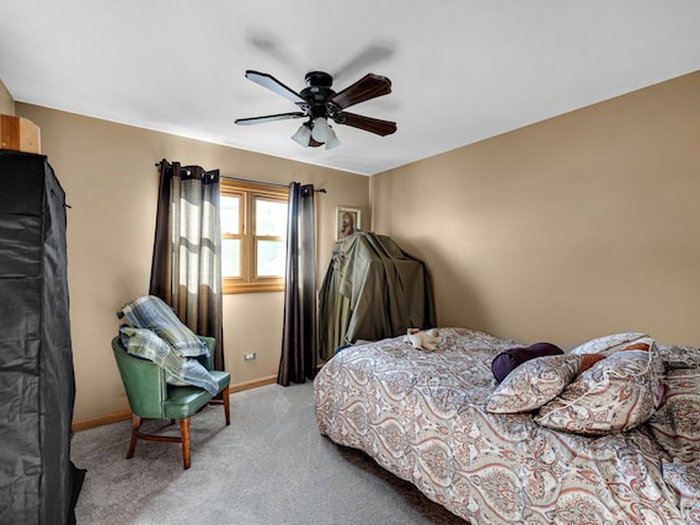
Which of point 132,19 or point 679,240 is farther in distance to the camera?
point 679,240

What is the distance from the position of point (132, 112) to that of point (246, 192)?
3.88 feet

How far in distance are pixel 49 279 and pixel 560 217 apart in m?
3.20

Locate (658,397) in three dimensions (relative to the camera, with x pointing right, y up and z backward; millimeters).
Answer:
(1320, -578, -1505)

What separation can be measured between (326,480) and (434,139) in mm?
2979

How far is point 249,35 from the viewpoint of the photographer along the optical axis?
185 centimetres

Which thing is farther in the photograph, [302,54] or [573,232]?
[573,232]

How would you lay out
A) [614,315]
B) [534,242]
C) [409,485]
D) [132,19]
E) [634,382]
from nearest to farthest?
[634,382]
[132,19]
[409,485]
[614,315]
[534,242]

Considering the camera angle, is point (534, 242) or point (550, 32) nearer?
point (550, 32)

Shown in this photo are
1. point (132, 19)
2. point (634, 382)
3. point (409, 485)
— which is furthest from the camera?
point (409, 485)

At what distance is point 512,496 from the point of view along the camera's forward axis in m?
1.50

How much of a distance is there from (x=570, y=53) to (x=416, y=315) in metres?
2.50

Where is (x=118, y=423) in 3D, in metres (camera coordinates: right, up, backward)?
(-1.92, -1.34, -2.90)

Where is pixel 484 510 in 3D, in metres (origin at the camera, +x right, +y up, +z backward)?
(0.60, -1.12, -1.58)

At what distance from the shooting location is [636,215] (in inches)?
95.7

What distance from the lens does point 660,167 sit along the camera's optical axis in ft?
7.65

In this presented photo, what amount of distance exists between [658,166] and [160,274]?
3833mm

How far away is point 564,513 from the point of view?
135 cm

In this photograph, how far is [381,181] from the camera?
449cm

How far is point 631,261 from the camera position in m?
2.45

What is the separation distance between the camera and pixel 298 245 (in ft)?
12.7

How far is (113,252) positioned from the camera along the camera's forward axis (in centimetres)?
290

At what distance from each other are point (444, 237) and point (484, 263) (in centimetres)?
54
